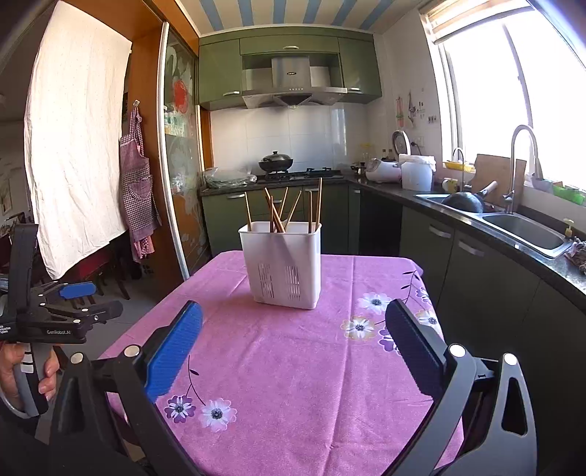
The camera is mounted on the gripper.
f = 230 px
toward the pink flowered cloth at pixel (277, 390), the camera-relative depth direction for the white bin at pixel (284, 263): closer
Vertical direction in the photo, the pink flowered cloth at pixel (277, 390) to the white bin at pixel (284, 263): up.
